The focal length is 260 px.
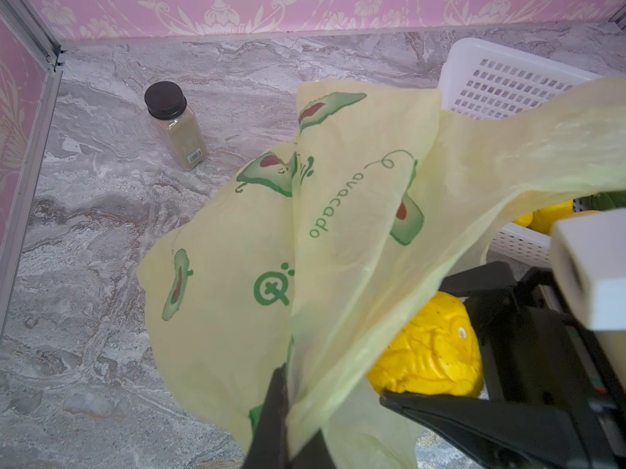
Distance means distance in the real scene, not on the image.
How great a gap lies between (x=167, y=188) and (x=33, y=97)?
334 mm

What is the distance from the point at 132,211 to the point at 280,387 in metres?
0.358

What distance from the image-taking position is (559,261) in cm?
12.6

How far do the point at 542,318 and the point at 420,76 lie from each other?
46.8 cm

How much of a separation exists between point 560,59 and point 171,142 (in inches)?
29.19

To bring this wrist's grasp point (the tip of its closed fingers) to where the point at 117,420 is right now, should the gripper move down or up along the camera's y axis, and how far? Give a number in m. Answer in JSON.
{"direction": "down", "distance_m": 0.135}

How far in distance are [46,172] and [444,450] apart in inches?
23.66

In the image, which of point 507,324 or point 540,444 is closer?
point 540,444

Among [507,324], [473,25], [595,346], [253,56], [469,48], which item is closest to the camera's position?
[595,346]

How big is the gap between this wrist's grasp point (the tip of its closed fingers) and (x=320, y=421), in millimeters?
27

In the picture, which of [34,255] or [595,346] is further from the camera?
[34,255]

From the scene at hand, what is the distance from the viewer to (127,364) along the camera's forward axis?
11.03 inches

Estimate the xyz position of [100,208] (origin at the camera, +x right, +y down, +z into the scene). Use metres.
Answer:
(-0.291, -0.033, 0.334)

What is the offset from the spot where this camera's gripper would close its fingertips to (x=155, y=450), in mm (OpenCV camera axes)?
(-153, 159, 165)

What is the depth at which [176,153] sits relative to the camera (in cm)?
33.2

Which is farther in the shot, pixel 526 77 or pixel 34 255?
pixel 526 77

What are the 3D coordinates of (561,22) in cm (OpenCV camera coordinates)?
(53.3, -43.0, 61.4)

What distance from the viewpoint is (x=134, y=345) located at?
28.8 cm

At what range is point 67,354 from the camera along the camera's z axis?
274mm

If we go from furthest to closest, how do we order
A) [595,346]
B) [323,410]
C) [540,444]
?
[595,346], [540,444], [323,410]

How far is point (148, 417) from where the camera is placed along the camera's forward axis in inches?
10.55

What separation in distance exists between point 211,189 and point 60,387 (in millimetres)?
271

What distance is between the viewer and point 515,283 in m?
0.170

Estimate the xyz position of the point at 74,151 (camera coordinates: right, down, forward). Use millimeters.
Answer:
(-353, -114, 355)

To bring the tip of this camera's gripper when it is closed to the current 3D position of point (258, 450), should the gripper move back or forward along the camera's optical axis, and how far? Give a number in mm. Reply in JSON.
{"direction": "back", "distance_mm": 34}

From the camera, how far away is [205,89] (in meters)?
0.425

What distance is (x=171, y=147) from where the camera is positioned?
1.056ft
